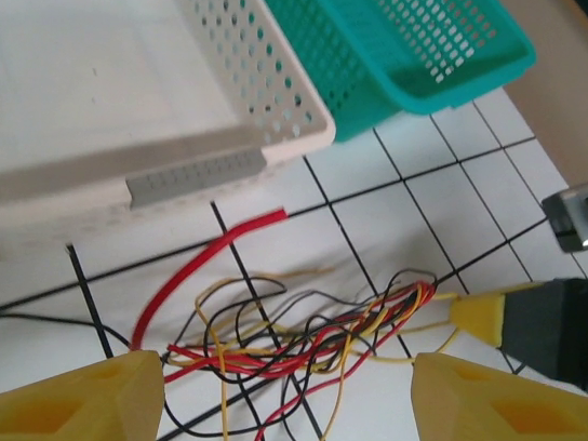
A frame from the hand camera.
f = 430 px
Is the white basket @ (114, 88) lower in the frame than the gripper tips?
No.
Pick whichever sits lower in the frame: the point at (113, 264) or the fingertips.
In the frame, the fingertips appear lower than the point at (113, 264).
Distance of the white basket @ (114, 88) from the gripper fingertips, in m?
0.28 m from the fingertips.
